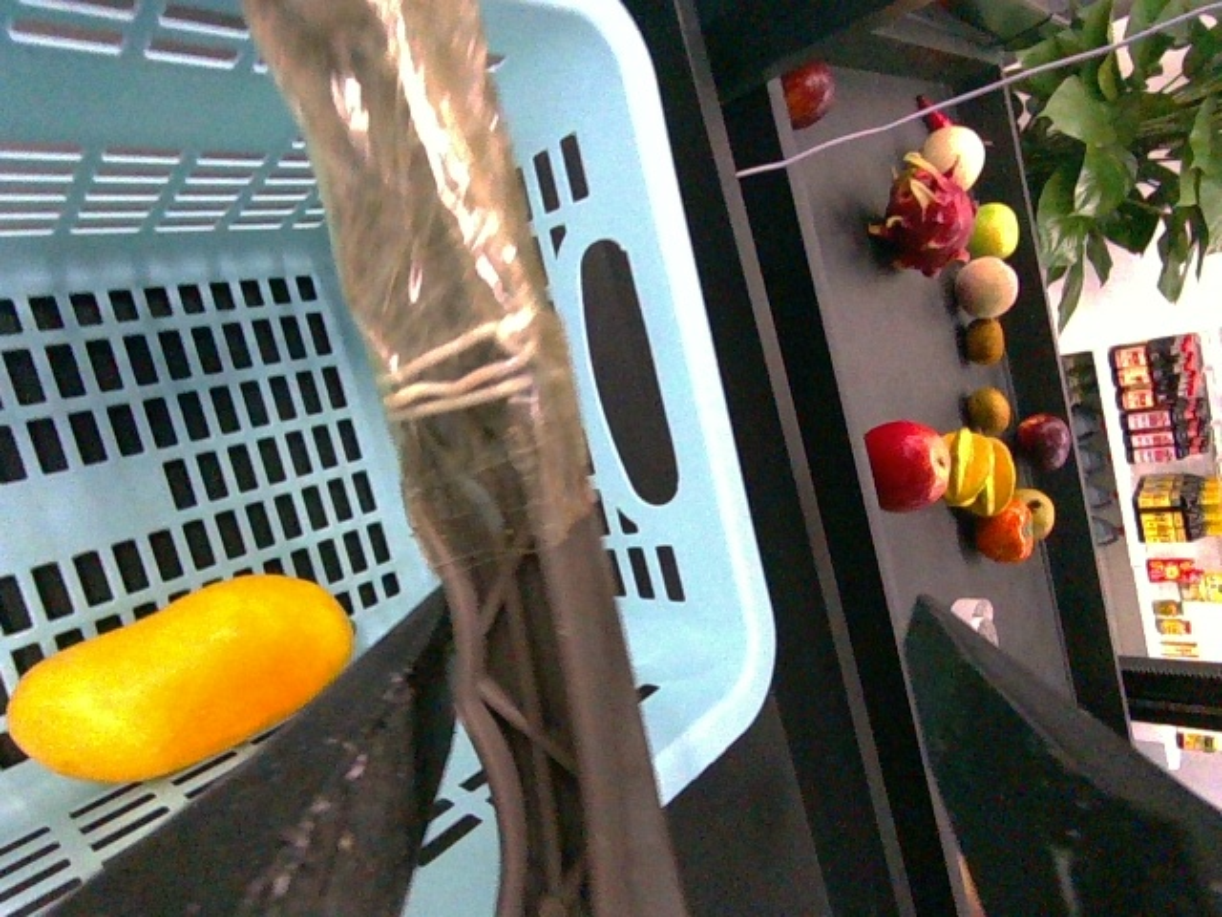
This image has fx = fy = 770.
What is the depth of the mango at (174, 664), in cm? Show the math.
Physical span ≈ 6.4 cm
Edges: (152, 613), (217, 760)
Apparent span = √((217 − 152)² + (760 − 613)²) = 161 px
Depth = focal length × physical span ÷ apparent span = 770 × 6.4 ÷ 161 = 30.6 cm
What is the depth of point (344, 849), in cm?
7.0
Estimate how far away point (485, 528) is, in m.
0.074
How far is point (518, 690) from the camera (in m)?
0.072
